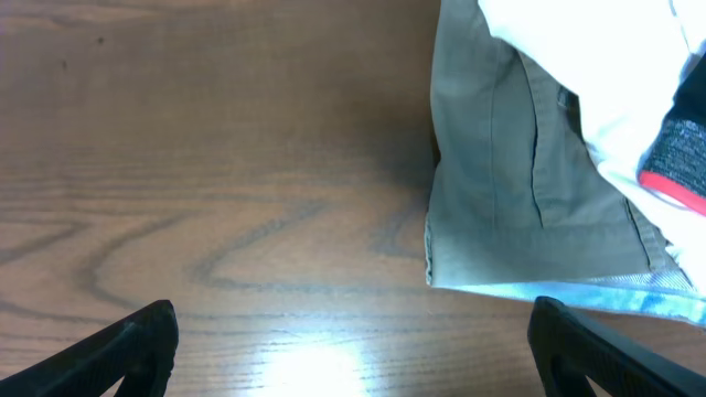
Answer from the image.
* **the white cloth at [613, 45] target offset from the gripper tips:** 6.5 inches to the right, then 2.6 inches up, then 6.7 inches forward
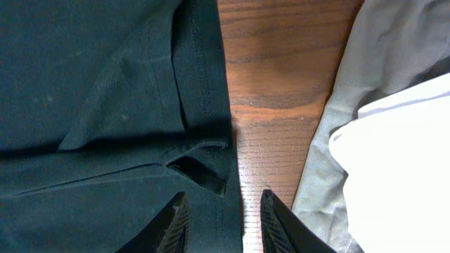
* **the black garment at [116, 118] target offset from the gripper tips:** 3.4 inches to the left, then 0.0 inches up, then 3.7 inches forward
